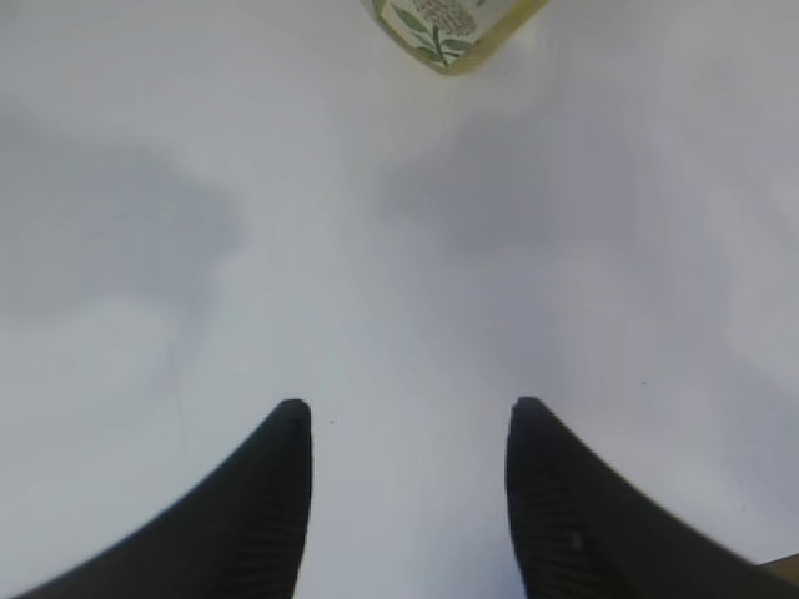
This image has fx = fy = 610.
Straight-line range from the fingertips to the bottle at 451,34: 159mm.
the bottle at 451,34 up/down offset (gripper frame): 75mm up.
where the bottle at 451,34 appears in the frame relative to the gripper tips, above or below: Above.
